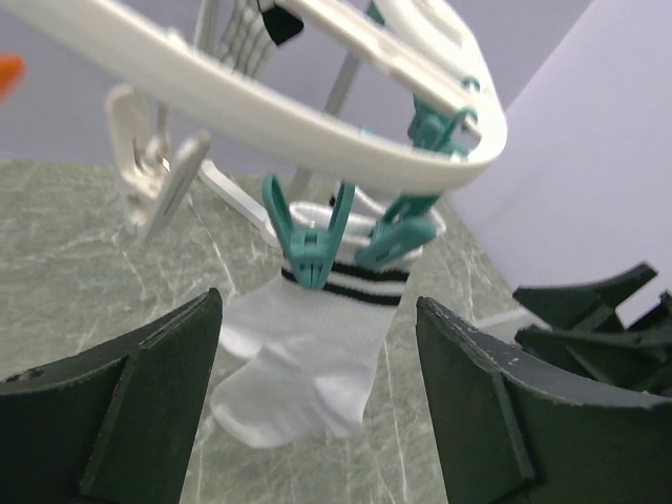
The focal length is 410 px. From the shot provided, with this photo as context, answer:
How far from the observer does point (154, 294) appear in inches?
21.65

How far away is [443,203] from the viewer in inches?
41.60

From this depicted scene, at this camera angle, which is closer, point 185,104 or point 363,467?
point 185,104

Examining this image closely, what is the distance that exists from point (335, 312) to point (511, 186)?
84.6 centimetres

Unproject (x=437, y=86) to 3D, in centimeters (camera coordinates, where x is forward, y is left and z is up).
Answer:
(21.3, -5.3, 8.7)

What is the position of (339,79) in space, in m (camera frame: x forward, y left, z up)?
(0.507, -0.006, 0.217)

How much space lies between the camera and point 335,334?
0.809 ft

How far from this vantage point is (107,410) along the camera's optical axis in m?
0.076

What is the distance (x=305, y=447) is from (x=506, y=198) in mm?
739

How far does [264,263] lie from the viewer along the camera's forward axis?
0.668 m

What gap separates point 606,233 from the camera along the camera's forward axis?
0.784 meters

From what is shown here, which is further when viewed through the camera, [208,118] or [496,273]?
[496,273]

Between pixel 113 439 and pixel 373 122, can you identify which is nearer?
pixel 113 439

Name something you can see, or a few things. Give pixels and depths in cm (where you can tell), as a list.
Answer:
- teal clip (308,242): 18.2 cm
- white sock (315,357)

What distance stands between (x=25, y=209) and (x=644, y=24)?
3.419 feet

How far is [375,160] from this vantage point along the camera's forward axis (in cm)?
12.8

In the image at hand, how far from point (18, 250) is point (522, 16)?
90.7 centimetres

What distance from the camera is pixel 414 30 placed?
26.0cm
